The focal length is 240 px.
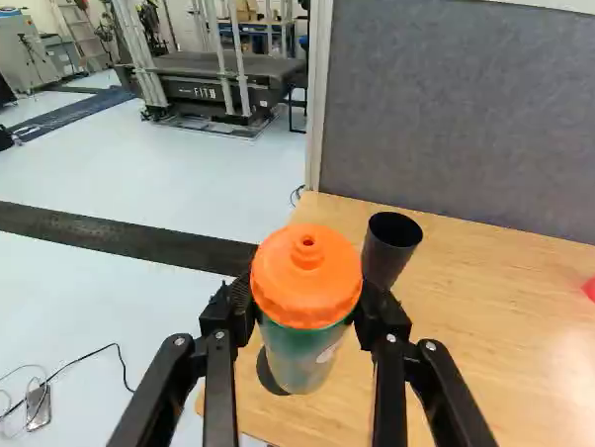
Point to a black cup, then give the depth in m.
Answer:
(389,247), 0.361 m

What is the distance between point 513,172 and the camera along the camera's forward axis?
56.9 cm

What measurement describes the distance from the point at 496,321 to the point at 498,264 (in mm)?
166

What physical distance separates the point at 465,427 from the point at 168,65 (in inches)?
140.24

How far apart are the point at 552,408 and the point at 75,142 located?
396.9 centimetres

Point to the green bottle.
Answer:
(303, 356)

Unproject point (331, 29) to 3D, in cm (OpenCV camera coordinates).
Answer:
(7.2, -40.8, 50.9)

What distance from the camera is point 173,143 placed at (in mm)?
2684

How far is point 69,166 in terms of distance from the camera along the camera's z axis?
7.645ft

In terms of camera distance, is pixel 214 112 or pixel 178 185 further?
pixel 214 112

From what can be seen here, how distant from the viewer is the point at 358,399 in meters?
0.356

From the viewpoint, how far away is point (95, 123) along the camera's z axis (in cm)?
319.5

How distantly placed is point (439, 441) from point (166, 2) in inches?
313.52

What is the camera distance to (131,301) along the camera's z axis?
124.2 centimetres

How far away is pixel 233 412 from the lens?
0.085 meters

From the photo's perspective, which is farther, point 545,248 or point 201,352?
point 545,248

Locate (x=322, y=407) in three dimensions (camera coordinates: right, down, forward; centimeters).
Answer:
(3.9, 28.6, 34.7)

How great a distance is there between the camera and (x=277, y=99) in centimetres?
255.6
